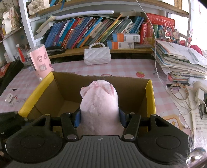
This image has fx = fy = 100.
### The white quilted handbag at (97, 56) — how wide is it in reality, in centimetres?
12.0

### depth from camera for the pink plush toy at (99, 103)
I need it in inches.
4.2

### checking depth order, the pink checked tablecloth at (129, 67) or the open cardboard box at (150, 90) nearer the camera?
open cardboard box

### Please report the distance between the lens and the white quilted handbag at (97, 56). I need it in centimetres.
42.4

